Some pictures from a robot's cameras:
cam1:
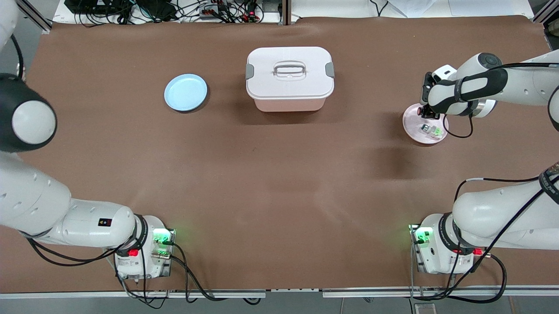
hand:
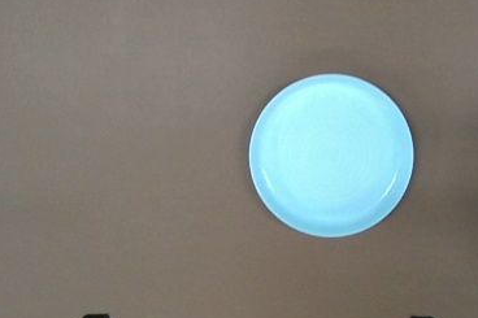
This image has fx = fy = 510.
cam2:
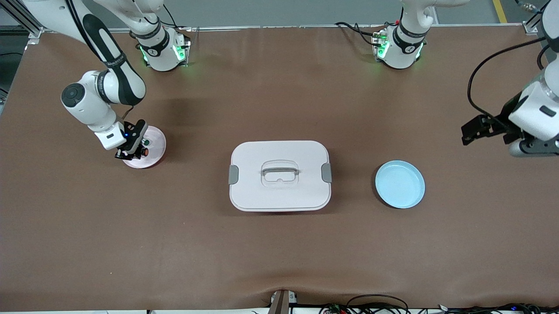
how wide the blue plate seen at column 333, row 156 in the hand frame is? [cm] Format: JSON {"value_cm": 18.7}
